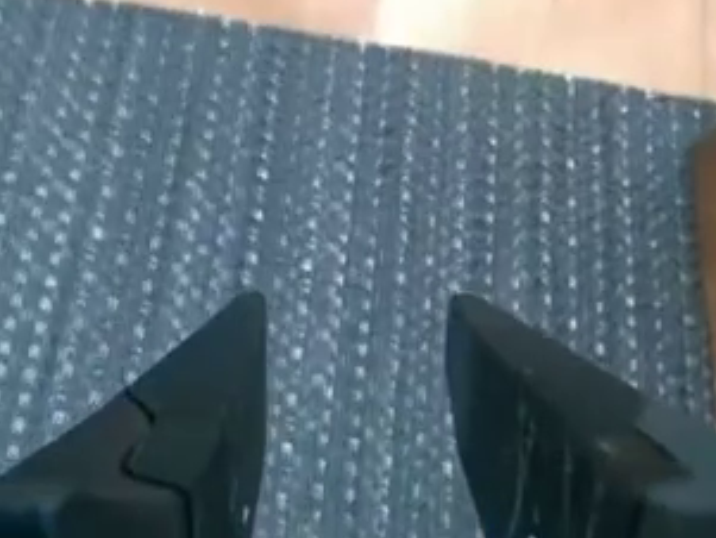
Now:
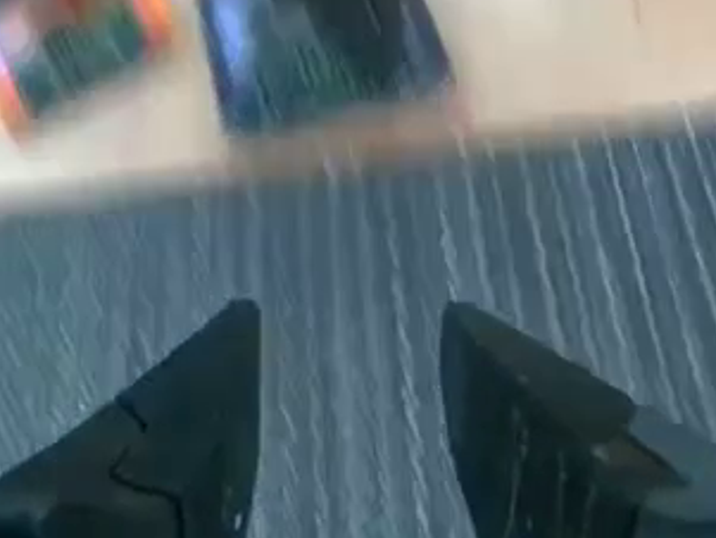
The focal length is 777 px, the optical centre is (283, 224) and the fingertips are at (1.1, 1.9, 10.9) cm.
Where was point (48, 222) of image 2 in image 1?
out of view
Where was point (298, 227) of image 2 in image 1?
[181, 72]
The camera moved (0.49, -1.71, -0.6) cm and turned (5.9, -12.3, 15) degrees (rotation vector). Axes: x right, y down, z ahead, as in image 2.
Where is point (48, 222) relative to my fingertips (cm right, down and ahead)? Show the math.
Same point in image 1: out of view, so can't triangulate
Estimated depth ≈ 21.7 cm
Right of the camera = (x − centre x) × depth / focal length = (48 − 283) × 21.7 / 777 = -6.6 cm
Down from the camera = (y − centre y) × depth / focal length = (222 − 224) × 21.7 / 777 = -0.1 cm
From the fingertips = (right, down, depth) − fingertips = (-6.6, -0.1, 21.7) − (1.1, 1.9, 10.9) = (-7.7, -2.0, 10.8) cm
Would closing now pinch that exact spot? no
